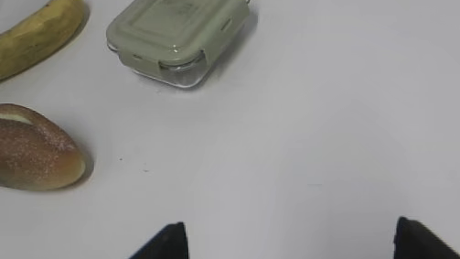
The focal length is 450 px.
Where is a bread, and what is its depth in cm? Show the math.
Location: (41, 158)
Edge pixels: (42, 115), (42, 189)
Size in pixels = 189 - 115 = 74 px
True size ≈ 6.3 cm
Distance from the camera = focal length · true size / size in pixels = 450 · 6.3 / 74 = 38.3 cm
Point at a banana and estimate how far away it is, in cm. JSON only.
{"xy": [37, 37], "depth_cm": 47.4}
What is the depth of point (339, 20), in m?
0.52
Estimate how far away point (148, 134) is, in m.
0.43
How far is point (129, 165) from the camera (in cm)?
41.1
